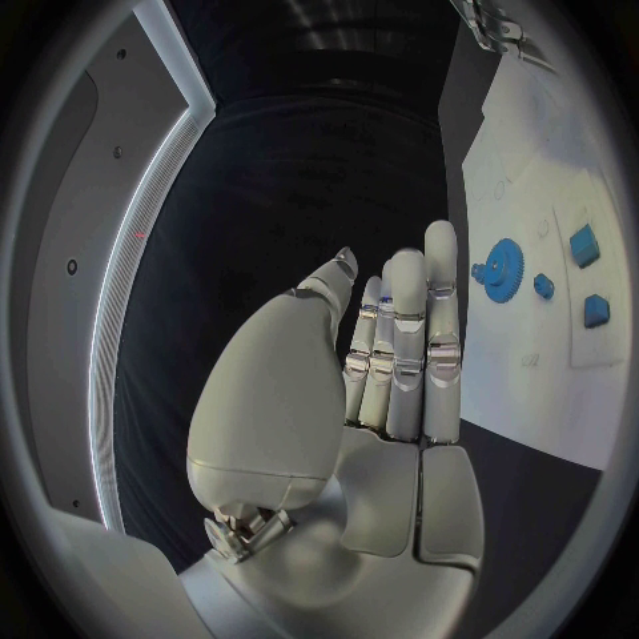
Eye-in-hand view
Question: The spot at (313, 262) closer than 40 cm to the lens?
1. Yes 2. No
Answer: 2. No

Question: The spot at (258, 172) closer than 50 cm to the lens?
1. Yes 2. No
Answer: 2. No

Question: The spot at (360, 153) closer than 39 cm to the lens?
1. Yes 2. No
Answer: 2. No

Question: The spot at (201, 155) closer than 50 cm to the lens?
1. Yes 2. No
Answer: 2. No

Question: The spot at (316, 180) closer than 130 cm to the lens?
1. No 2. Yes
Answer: 2. Yes

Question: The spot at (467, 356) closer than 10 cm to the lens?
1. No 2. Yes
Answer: 1. No

